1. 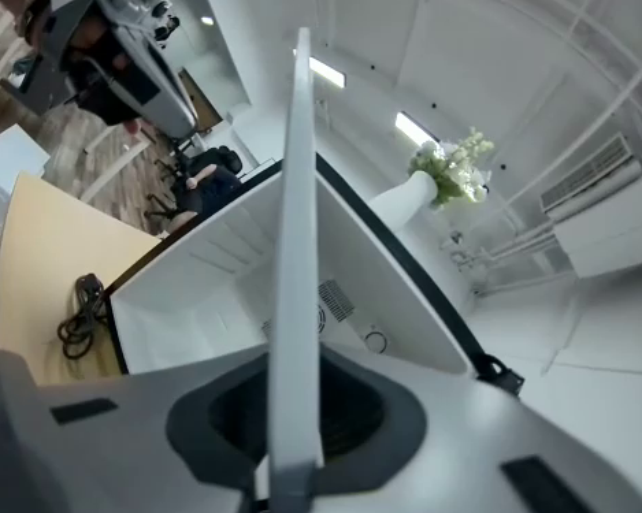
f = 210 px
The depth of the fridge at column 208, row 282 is 1.3 ft.
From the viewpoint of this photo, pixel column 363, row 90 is 8.0 ft away.
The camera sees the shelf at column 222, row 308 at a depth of 1.5 ft.
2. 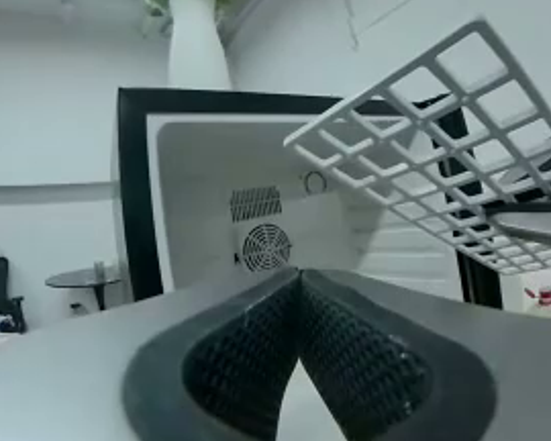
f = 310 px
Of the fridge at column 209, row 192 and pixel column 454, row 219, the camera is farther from the fridge at column 209, row 192.
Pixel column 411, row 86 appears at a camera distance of 5.2 ft.
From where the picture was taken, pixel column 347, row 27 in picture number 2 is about 5.9 ft away.
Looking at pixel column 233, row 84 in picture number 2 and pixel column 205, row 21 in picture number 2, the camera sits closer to pixel column 205, row 21 in picture number 2.
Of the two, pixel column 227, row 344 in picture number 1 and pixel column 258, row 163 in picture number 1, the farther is pixel column 258, row 163 in picture number 1.
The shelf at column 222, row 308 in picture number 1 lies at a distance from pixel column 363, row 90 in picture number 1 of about 10.8 ft.
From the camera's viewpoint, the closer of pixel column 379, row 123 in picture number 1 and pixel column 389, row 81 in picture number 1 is pixel column 389, row 81 in picture number 1.
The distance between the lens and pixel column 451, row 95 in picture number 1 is 5.4 ft.
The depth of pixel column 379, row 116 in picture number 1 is 8.5 ft.
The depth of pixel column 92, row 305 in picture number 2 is 8.7 ft.
